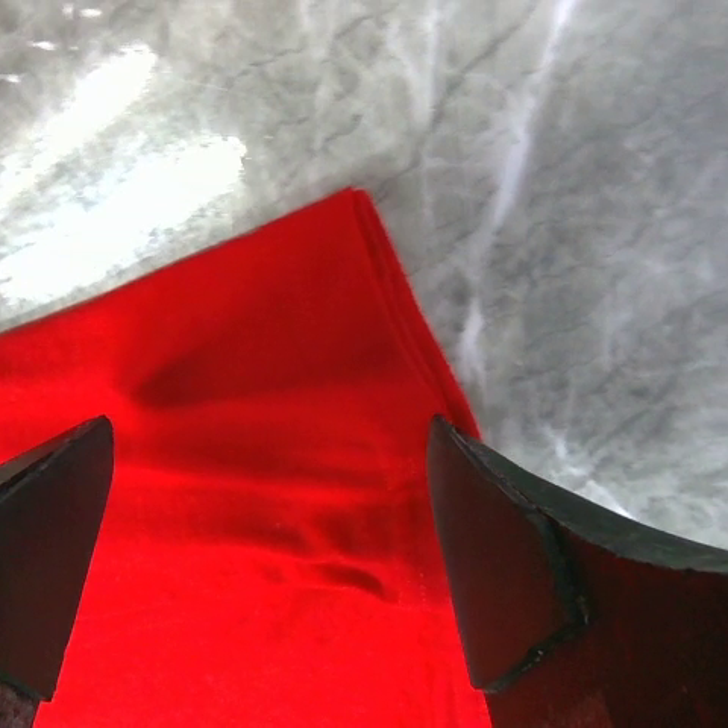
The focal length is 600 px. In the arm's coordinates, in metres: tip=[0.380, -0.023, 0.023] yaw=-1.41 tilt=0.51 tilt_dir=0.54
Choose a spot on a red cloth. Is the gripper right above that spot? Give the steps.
Red cloth: at (270, 378)
Where the gripper would land: (274, 419)
Error right in the image: about 0.000 m
Error up in the image: about 0.012 m
Image right, in the arm's axes = (cos(yaw), sin(yaw)) = (cos(-1.41), sin(-1.41)) = (0.160, -0.987)
Image up, in the arm's axes = (-sin(yaw), cos(yaw)) = (0.987, 0.160)
Move = error right * image right + error up * image up = 0.000 * (0.160, -0.987) + 0.012 * (0.987, 0.160) = (0.012, 0.002) m
Goal = tip + move = (0.380, -0.023) + (0.012, 0.002) = (0.392, -0.021) m
Distance to move = sqrt(0.012^2 + 0.002^2) = 0.012 m
Lined up (within 0.02 m)? 0.012 < 0.02, so yes
